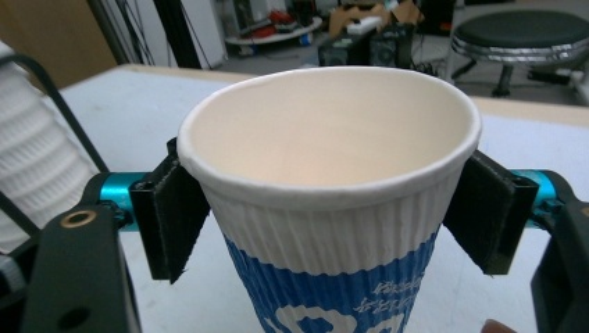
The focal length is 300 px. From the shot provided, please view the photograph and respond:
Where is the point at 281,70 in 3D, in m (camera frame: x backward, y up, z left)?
(-2.424, 0.772, 0.106)

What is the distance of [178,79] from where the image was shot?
505 mm

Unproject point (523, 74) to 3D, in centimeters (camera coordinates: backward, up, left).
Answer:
(-167.7, 51.6, -128.0)

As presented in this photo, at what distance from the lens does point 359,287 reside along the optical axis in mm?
67

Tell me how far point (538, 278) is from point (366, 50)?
1.684m

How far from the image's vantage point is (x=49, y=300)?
0.150ft

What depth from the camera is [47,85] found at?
19.2 centimetres

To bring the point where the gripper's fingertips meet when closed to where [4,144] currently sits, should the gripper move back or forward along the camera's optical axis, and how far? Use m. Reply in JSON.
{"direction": "forward", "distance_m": 0.059}

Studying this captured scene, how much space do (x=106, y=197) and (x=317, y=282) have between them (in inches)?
2.28

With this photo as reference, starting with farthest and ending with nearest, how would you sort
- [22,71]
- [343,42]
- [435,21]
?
[435,21], [343,42], [22,71]

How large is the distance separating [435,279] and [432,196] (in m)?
0.122

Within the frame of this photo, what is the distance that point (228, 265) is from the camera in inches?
7.35

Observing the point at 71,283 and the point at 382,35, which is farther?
the point at 382,35

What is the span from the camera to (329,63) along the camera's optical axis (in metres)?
1.548

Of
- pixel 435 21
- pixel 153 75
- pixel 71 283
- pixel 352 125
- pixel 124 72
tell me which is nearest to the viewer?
pixel 71 283

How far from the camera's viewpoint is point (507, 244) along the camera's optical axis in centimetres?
7.6

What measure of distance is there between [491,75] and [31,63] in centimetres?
207.5

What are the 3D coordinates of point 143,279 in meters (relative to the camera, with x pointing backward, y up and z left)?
(-0.187, -0.071, 0.094)

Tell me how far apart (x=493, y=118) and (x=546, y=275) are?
10.01 inches

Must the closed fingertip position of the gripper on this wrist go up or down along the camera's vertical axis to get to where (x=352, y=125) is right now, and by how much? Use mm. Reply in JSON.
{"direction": "up", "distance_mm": 20}

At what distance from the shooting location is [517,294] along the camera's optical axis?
0.485 feet

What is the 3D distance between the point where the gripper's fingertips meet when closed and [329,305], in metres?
0.049

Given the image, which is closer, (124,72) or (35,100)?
(35,100)

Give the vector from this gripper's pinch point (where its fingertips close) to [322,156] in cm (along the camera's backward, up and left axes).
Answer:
(0.9, 1.0, -0.1)

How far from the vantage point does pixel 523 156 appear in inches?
9.05

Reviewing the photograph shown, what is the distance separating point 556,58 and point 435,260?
834 millimetres
